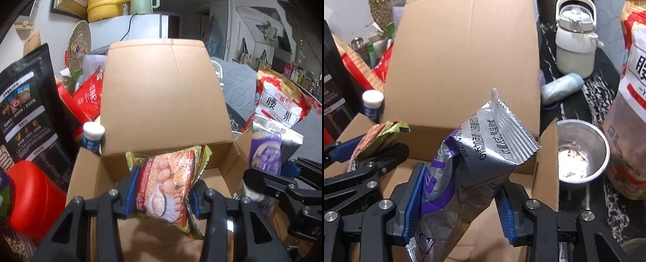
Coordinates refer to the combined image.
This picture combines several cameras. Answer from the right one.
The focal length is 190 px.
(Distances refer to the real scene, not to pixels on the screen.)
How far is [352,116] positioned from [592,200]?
0.41m

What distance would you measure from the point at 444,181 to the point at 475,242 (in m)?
0.17

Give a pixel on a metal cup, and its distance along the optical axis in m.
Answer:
(580, 153), 0.270 m

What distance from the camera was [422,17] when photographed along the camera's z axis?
0.26 m

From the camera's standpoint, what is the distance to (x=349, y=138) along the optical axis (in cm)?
22.2

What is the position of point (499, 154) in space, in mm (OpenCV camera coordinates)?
(6, 9, 76)

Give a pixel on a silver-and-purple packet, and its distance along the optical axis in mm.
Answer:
[488, 141], 81 mm

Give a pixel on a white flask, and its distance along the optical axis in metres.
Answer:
(576, 42), 0.337 metres

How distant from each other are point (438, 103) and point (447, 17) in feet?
0.45

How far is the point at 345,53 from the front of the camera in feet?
0.74

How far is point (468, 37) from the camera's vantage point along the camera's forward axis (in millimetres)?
233

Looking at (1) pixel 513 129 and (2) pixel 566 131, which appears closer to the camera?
(1) pixel 513 129

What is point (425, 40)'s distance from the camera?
0.826ft

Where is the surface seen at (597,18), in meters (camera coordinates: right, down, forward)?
(0.423, -0.385, 0.507)

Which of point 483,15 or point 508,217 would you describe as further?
point 483,15

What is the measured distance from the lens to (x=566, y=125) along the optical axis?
261mm

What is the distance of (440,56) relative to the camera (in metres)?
0.24

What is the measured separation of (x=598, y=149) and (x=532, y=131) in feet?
0.37

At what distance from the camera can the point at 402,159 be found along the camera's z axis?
0.16 metres

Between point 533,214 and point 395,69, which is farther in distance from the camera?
point 395,69
